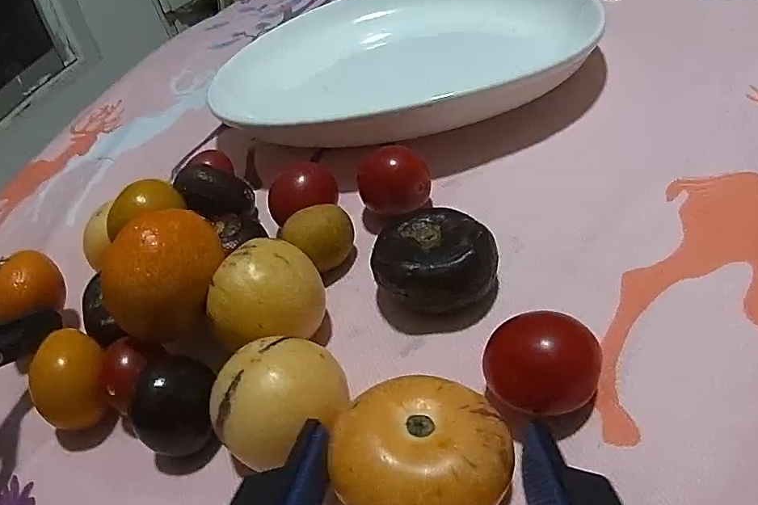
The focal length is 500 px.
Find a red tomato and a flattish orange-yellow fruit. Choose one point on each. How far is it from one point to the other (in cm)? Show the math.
Red tomato: pixel (543, 364), depth ≈ 12.1 cm
Flattish orange-yellow fruit: pixel (420, 459), depth ≈ 10.5 cm
Offset across the image ≈ 3.6 cm
Depth offset = 12.1 - 10.5 = 1.6 cm
Distance = √(offset across the image² + depth offset²) = √(3.6² + 1.6²) = 3.9 cm
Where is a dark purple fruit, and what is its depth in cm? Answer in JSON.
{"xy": [434, 261], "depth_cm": 15.3}
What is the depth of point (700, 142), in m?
0.20
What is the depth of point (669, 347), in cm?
13.8
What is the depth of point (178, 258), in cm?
14.2
